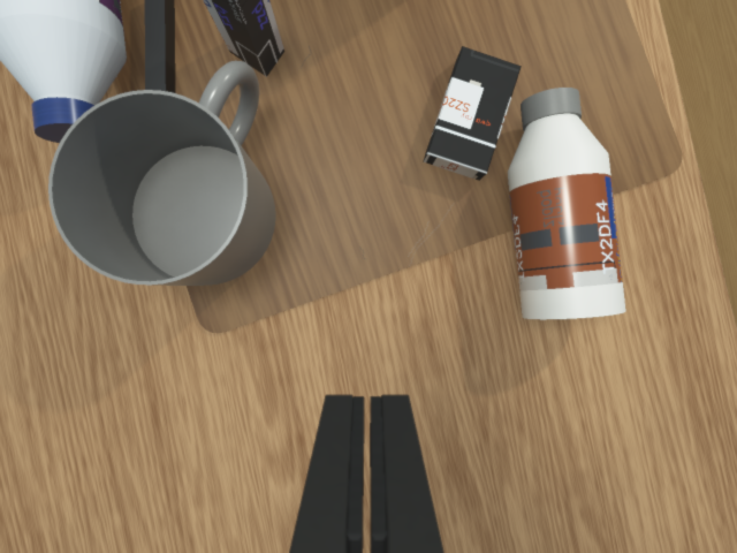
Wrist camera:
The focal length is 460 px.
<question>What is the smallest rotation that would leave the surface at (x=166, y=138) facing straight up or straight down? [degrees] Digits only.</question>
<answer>89</answer>
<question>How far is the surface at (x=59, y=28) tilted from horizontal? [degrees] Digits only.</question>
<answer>43</answer>
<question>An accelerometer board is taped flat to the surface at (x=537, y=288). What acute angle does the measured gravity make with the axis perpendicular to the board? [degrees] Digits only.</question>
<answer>62</answer>
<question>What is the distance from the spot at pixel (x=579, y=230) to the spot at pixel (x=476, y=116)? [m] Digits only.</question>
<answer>0.086</answer>
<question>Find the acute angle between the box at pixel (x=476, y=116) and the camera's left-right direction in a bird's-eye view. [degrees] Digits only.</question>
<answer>72</answer>
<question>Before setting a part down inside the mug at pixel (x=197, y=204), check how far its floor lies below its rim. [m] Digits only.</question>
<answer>0.067</answer>
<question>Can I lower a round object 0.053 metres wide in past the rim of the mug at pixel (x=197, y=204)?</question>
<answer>yes</answer>
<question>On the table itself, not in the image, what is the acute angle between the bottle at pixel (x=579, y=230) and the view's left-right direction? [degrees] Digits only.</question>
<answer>85</answer>
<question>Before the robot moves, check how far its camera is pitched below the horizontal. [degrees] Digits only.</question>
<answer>88</answer>
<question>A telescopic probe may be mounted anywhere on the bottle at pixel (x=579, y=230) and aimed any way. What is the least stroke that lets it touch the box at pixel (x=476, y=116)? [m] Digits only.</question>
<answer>0.006</answer>
